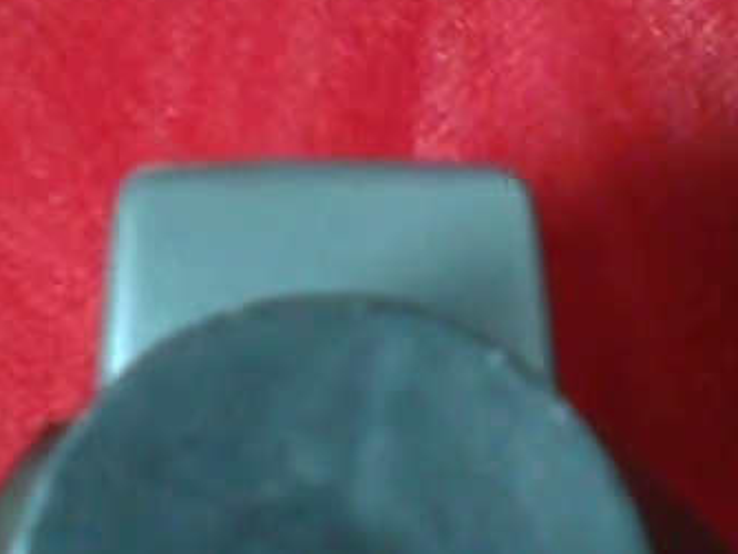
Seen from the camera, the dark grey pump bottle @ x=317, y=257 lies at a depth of 0.113 meters.
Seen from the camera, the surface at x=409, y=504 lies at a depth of 0.083 meters.
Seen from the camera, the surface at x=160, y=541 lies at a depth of 0.081 meters.
